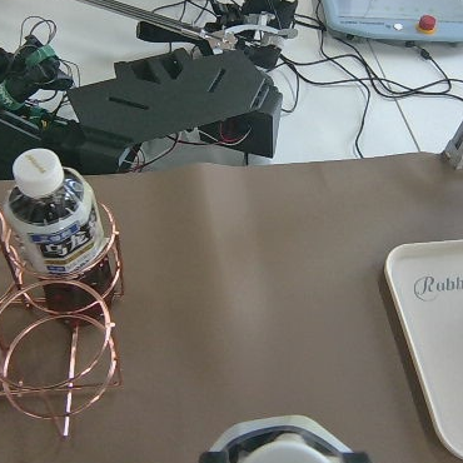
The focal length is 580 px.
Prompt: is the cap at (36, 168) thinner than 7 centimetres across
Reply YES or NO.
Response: YES

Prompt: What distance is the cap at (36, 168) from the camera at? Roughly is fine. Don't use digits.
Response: thirty-nine centimetres

